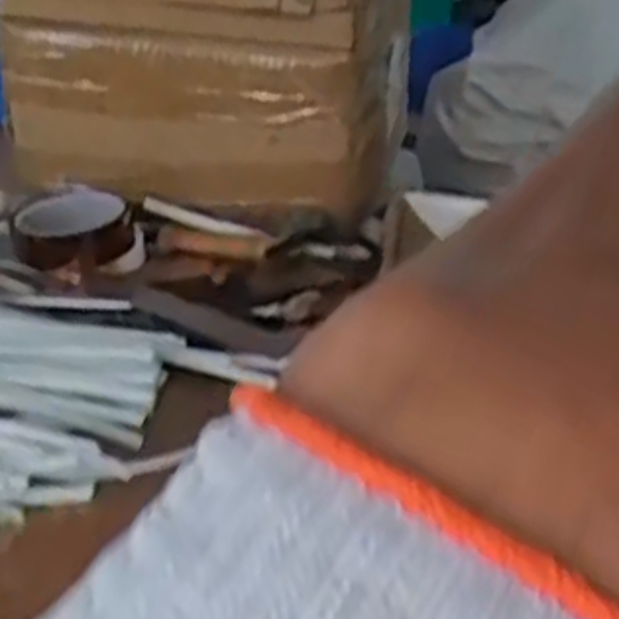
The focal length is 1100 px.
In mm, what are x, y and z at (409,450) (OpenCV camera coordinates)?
(11, 16, 125)

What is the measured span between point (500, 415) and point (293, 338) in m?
0.719

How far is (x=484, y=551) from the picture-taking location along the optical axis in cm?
11.4

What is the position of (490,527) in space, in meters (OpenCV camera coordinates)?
(0.019, 0.023, 0.115)

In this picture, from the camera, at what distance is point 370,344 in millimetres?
138

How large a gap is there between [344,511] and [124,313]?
0.723 m

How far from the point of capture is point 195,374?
2.573 feet

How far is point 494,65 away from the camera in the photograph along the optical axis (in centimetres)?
263.5

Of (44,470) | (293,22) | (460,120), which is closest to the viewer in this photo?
(44,470)

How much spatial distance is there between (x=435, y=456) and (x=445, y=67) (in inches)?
104.23

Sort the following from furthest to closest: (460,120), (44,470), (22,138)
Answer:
(460,120) > (22,138) > (44,470)

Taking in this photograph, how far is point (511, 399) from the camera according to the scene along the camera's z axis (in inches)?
4.97

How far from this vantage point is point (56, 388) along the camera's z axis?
720 millimetres

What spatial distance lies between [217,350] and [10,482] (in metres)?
0.191

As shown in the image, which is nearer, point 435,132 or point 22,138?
point 22,138

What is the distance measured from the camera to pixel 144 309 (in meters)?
0.828

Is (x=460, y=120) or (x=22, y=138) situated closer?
(x=22, y=138)

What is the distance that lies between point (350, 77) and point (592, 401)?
90.0cm

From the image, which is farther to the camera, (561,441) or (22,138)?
(22,138)

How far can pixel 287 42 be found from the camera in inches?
38.73

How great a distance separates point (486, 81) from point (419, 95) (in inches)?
6.97

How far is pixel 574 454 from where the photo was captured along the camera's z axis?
12.2cm

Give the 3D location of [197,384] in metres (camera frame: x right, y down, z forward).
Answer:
(-0.077, 0.052, 0.784)
